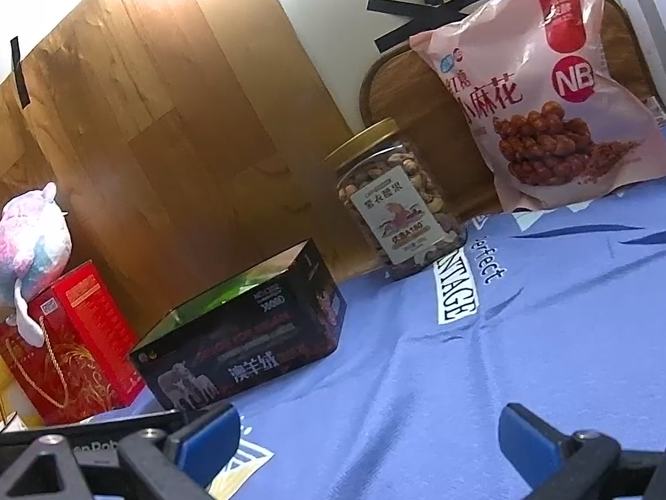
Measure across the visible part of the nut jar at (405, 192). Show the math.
True size ≈ 9.0 cm
Edge pixels: (357, 222), (432, 176)
Apparent size = √((432 - 357)² + (222 - 176)²) = 88 px
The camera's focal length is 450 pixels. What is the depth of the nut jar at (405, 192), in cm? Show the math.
Distance from the camera = focal length × true size / apparent size = 450 × 9.0 / 88 = 46.0 cm
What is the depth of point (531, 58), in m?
0.340
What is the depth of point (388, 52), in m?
0.469
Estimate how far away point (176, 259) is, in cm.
58.0
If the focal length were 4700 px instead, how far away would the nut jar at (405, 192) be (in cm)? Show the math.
Distance from the camera = focal length × true size / apparent size = 4700 × 9.0 / 88 = 480.7 cm
